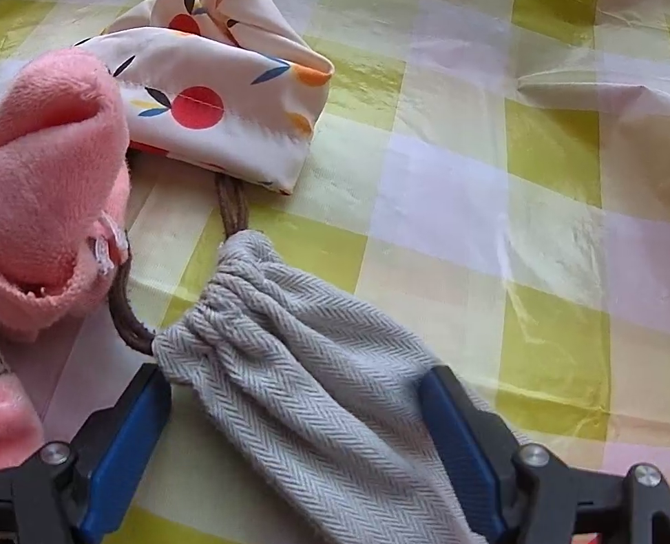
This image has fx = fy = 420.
Query: The white fruit-print cloth at <222, 103> — depth?
Options: 28 cm | 58 cm | 14 cm
Result: 14 cm
Query: Does the camera see the pink fleece cloth at <43, 213> at a greater distance than the grey herringbone drawstring pouch at <326, 434>?
Options: No | Yes
Result: No
Query: I want to know how far the yellow-white tablecloth at <567, 172> is from the camera.
Options: 18 cm | 9 cm
Result: 18 cm
Query: Looking at this photo, what's the depth of the spot at <522, 90>?
Options: 31 cm | 20 cm
Result: 20 cm
